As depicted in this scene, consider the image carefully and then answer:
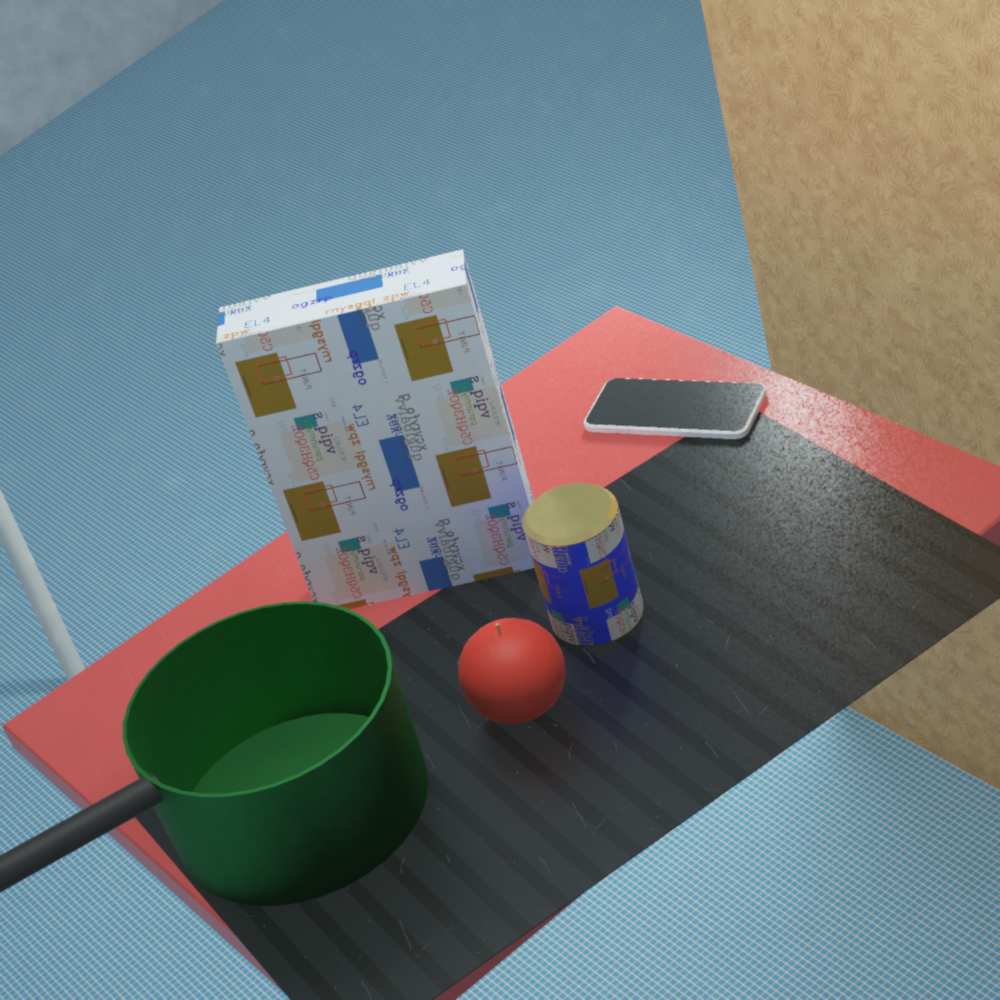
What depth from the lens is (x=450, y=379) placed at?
1.624m

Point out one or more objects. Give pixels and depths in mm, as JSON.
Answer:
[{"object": "pot", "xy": [256, 733], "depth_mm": 1650}, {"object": "can", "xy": [583, 564], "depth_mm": 1590}]

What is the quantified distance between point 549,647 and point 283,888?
26.1cm

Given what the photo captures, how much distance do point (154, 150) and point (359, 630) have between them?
2747mm

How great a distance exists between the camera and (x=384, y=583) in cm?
173.8

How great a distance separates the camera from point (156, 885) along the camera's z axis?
252.6 cm

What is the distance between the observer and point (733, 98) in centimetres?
201.9

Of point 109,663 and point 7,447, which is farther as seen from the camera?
point 7,447

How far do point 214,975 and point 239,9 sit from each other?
107.83 inches

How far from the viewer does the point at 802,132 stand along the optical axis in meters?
1.966

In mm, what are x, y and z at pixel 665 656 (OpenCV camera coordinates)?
(126, 119, 1616)

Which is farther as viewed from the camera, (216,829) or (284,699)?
(284,699)

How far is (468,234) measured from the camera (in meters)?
3.586

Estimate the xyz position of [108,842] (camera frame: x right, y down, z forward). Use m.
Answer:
(-0.481, 0.421, 2.605)

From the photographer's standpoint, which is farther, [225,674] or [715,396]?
[715,396]

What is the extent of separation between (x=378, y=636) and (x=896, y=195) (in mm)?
694

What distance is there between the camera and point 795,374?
2.194 metres

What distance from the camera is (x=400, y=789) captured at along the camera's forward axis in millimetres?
1510
